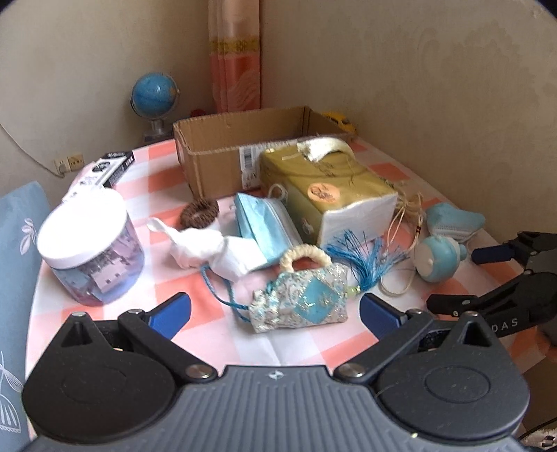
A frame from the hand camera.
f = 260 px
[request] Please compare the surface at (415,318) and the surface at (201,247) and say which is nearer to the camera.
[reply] The surface at (415,318).
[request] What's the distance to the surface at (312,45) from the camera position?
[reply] 52.6 centimetres.
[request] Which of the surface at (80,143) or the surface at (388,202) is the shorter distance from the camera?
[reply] The surface at (388,202).
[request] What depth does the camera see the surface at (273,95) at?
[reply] 79.4 centimetres.
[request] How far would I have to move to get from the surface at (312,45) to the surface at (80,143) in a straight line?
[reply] 113.3 centimetres.
